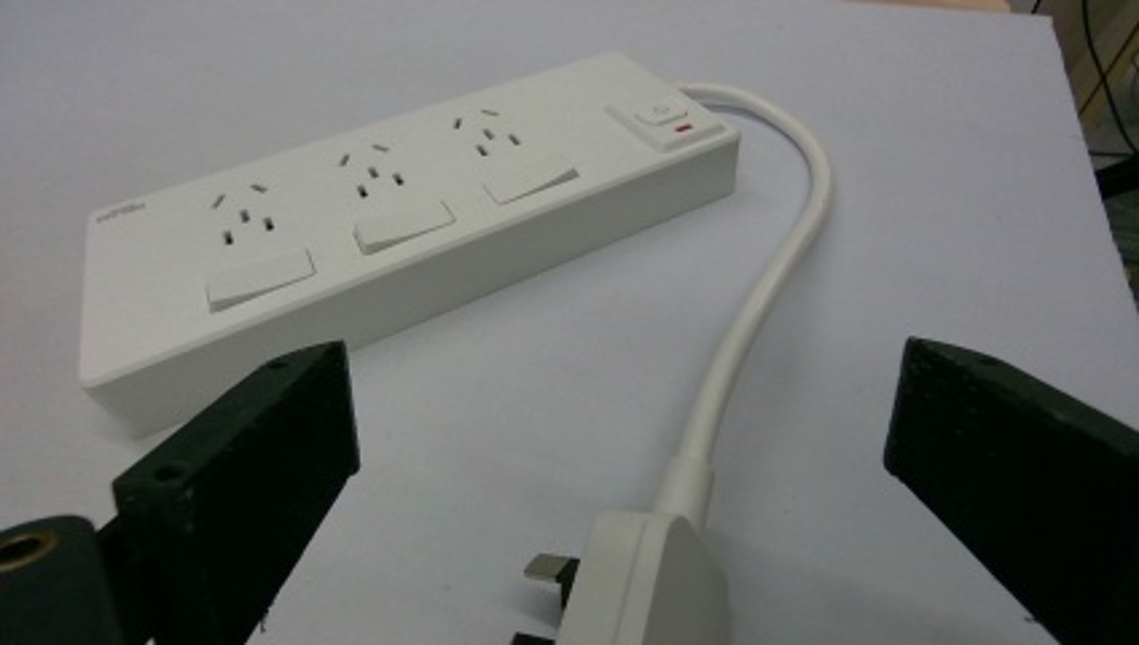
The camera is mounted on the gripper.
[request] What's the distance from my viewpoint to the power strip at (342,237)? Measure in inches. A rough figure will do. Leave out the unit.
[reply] 7
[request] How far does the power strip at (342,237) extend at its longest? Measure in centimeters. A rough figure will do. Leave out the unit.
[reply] 21
